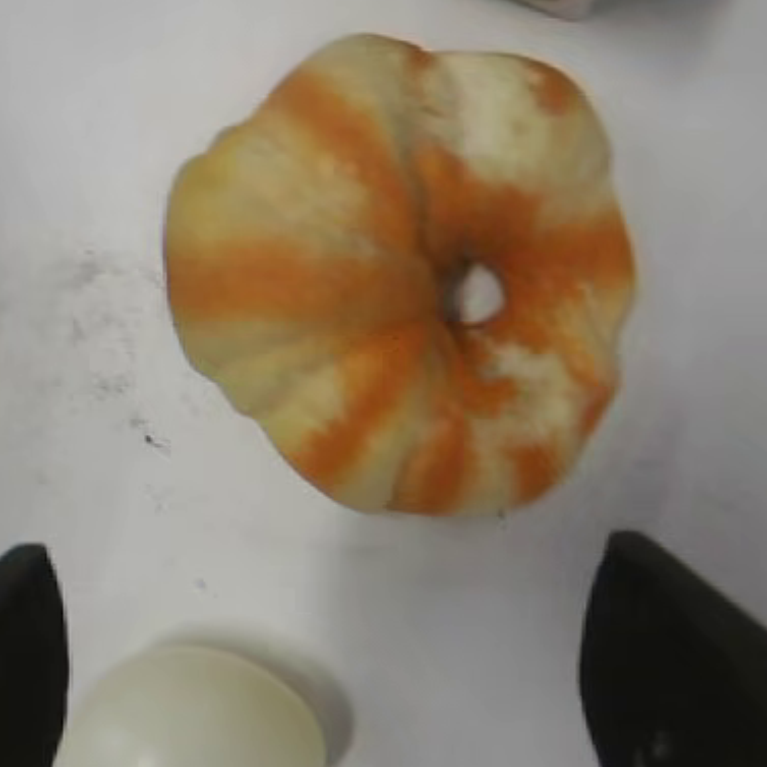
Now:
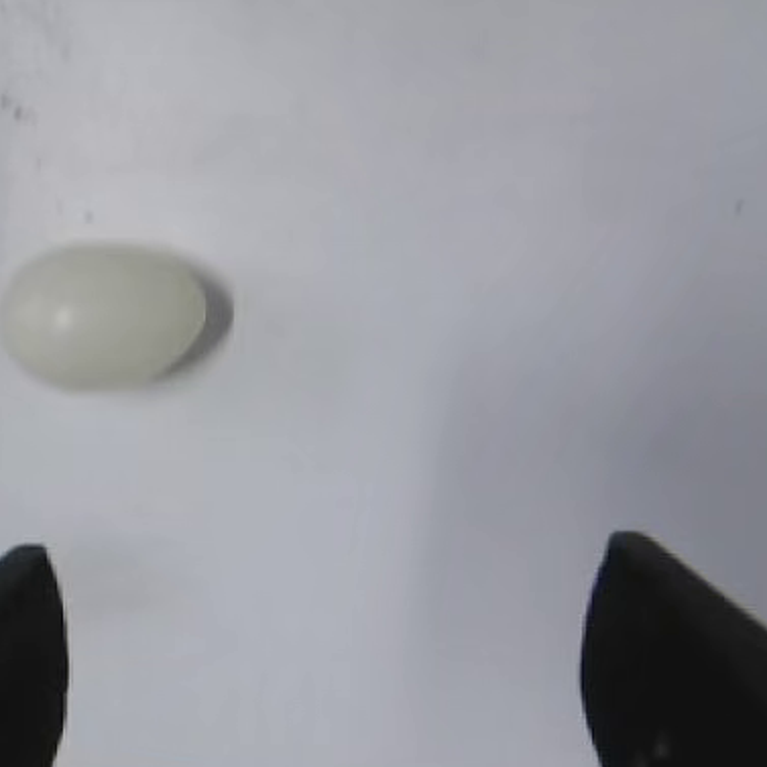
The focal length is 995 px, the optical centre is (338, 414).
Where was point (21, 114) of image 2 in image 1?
[154, 442]
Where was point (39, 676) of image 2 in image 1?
on the gripper
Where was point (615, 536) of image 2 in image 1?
on the gripper
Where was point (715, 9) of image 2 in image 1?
out of view
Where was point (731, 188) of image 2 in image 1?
out of view
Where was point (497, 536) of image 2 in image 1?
out of view
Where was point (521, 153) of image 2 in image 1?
out of view
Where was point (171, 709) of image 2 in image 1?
out of view
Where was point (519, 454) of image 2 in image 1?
out of view
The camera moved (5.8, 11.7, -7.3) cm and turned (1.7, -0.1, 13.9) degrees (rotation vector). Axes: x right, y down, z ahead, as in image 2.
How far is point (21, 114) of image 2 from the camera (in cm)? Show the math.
Same point in image 1: (154, 442)
Lens distortion: small
Corrected for the turn = (154, 442) rotated by (-1.7, 0.1, -13.9) degrees = (171, 515)
Parallax in y = 515 - 114 = 401 px
Pixels from centre = 515 - 414 = 101 px
Depth = (focal length × move down - pixels from centre × move ahead) / parallax = (995 × 11.7 - 101 × (-7.3)) / 401 = (11641.5 - (-737.3)) / 401 = 12378.8 / 401 = 30.9 cm
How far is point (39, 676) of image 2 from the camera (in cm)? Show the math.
Same point in image 1: it moves with the camera, so can't triangulate
Depth ≈ 11.0 cm
